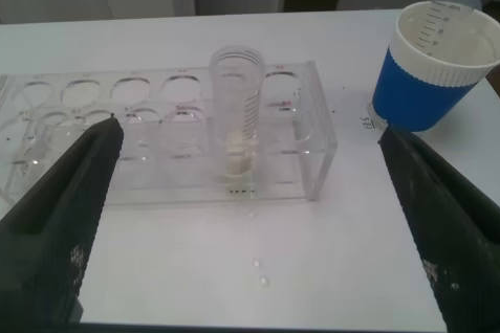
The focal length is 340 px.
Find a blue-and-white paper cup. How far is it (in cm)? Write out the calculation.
Position in the image: (425, 83)
Opposite edges: (423, 130), (457, 23)
Size in pixels = √((457 − 423)² + (130 − 23)²) = 112 px
Physical size ≈ 8.7 cm
Depth = focal length × physical size ÷ size in pixels = 340 × 8.7 ÷ 112 = 26.4 cm
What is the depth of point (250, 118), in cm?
21.4
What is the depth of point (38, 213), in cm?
8.2
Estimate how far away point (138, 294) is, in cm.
22.7
